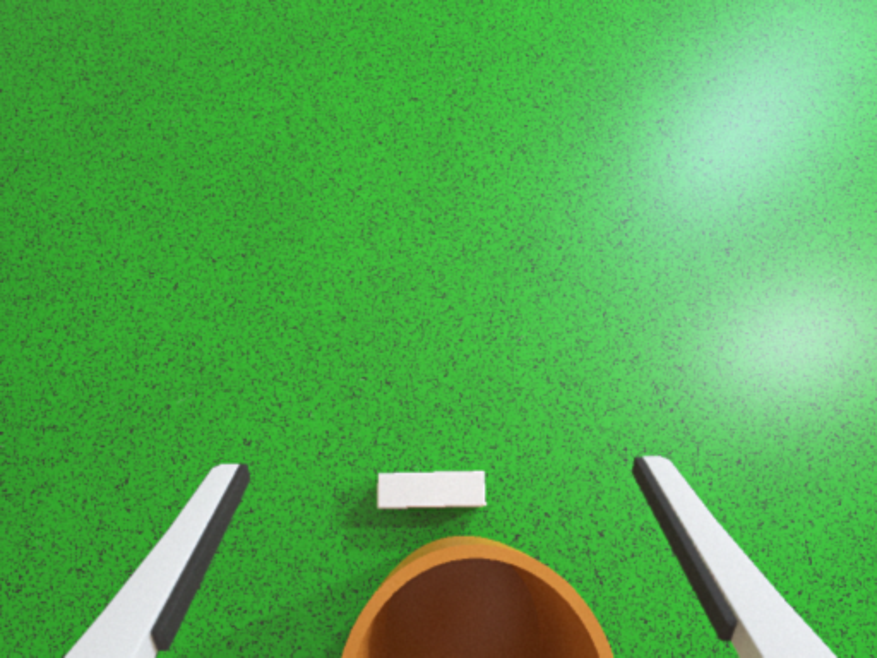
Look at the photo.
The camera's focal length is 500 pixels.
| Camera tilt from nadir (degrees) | 19 |
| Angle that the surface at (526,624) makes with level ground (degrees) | 0 |
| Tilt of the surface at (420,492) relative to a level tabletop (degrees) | 0 |
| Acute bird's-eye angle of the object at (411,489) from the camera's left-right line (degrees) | 1 |
